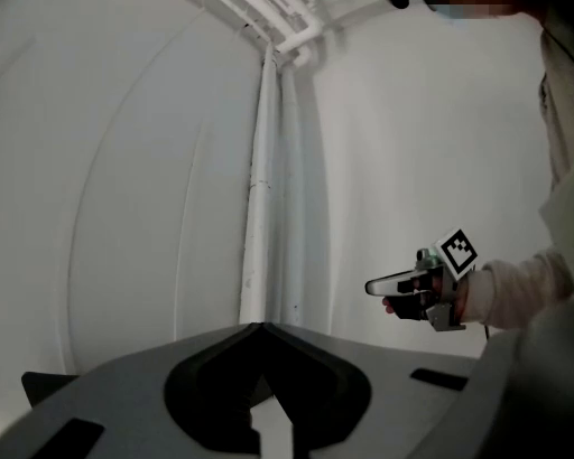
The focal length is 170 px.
<question>distance pixel 294,136 and pixel 139,112
(a) 76.9 cm
(b) 226.7 cm
(c) 44.8 cm
(d) 132.1 cm</question>
<answer>(a)</answer>
<question>How much distance lies between pixel 235,246 and pixel 275,221, point to point?
(a) 2.2 cm
(b) 22.6 cm
(c) 4.8 cm
(d) 10.5 cm</question>
<answer>(b)</answer>
<question>Checking: how far is pixel 235,246 from my camera right now?
(a) 8.2 cm
(b) 30.4 cm
(c) 15.8 cm
(d) 58.5 cm</question>
<answer>(d)</answer>
<question>How far off is pixel 294,136 from whoever took this picture?
(a) 171.3 cm
(b) 92.6 cm</question>
<answer>(b)</answer>
<question>What's the depth to pixel 167,105?
(a) 41.8 cm
(b) 84.7 cm
(c) 171.6 cm</question>
<answer>(a)</answer>
